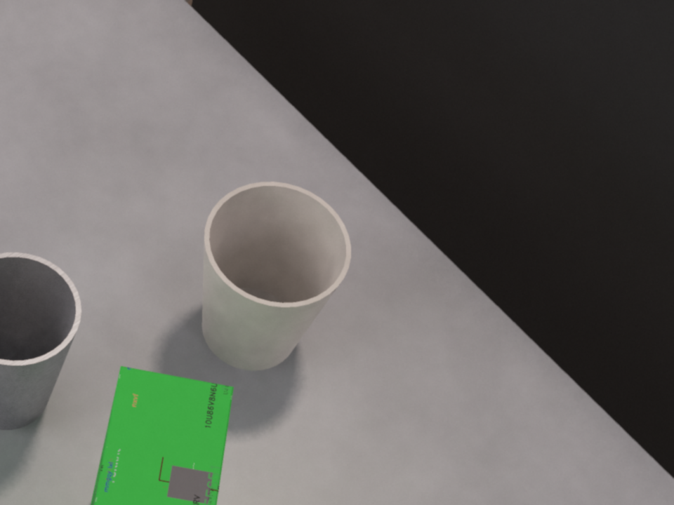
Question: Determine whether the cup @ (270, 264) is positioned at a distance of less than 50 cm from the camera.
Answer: no

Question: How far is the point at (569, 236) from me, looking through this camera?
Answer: 127.2 cm

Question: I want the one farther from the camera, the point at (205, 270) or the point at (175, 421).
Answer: the point at (205, 270)

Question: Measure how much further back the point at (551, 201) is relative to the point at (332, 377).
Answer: 18.8 cm

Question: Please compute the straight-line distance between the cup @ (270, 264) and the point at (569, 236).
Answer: 29.2 cm

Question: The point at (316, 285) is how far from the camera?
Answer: 105.4 cm

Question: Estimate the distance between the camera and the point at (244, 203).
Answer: 102.9 cm

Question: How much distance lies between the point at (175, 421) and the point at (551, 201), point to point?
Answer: 49.8 cm

